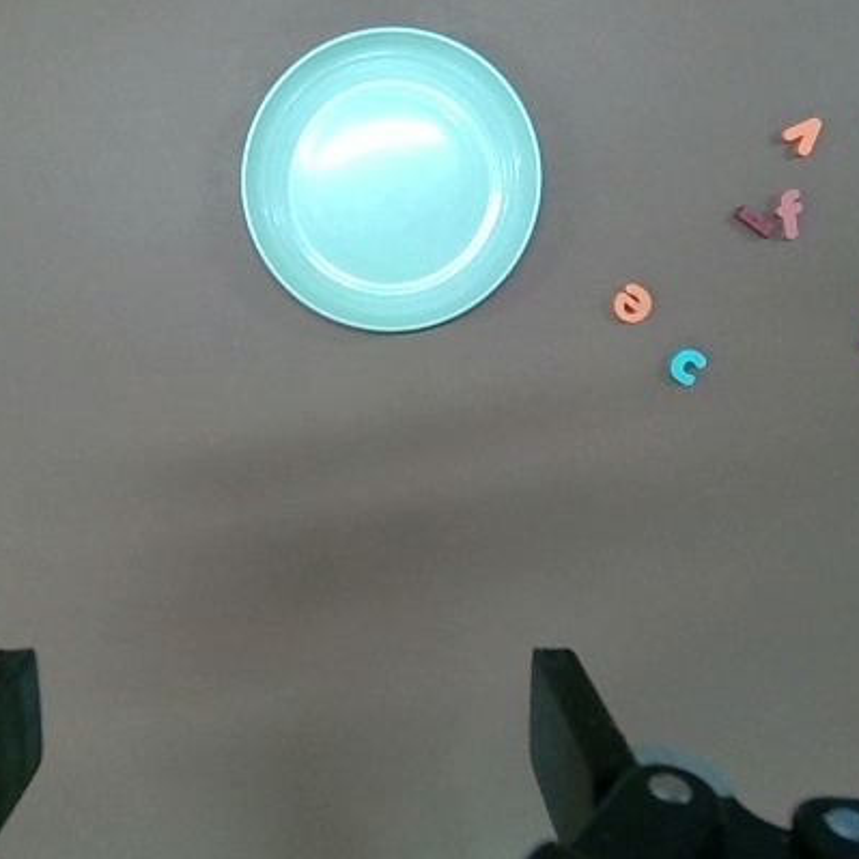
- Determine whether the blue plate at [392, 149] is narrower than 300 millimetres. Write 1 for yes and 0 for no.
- 1
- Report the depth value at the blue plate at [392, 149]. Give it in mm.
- The depth is 564 millimetres.
